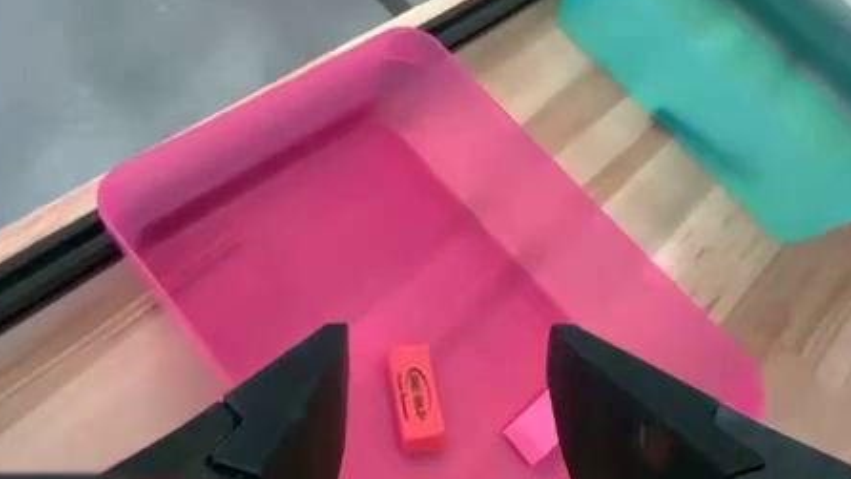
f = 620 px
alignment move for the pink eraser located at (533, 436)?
Right 5.4 centimetres; down 13.6 centimetres.
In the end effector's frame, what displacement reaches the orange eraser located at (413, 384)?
Left 0.6 centimetres; down 11.0 centimetres; forward 16.4 centimetres.
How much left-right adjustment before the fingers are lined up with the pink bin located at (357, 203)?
Left 3.6 centimetres.
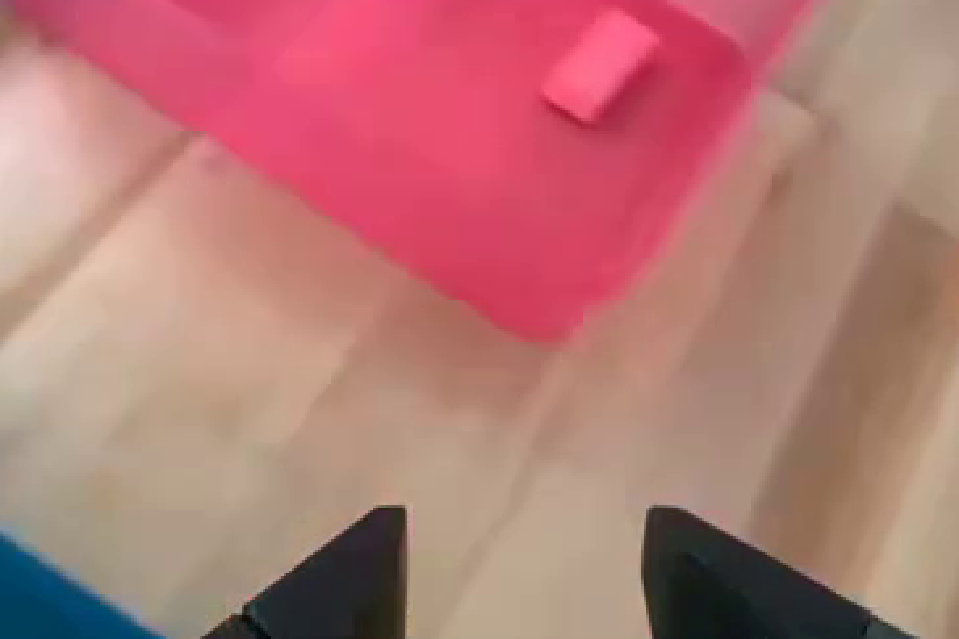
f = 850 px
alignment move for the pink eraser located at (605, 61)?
Right 4.2 centimetres; up 6.7 centimetres.
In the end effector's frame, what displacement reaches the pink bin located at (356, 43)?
Left 5.1 centimetres; up 7.3 centimetres; forward 24.3 centimetres.
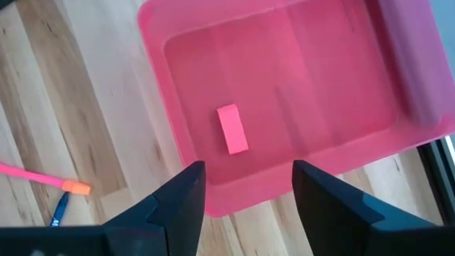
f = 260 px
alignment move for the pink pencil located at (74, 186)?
Left 16.4 centimetres; down 9.2 centimetres.
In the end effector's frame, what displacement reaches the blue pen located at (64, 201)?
Left 17.6 centimetres; down 10.6 centimetres; forward 12.1 centimetres.
